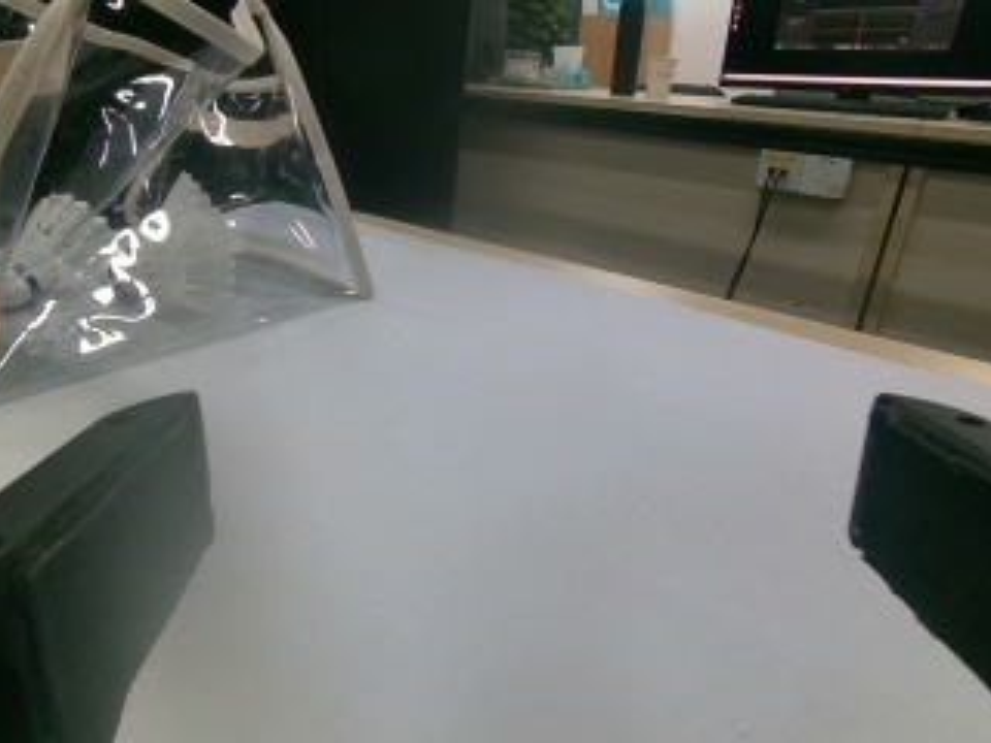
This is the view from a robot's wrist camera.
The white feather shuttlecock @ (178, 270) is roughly 63 mm across.
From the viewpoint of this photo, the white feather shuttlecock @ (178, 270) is 379 mm away.
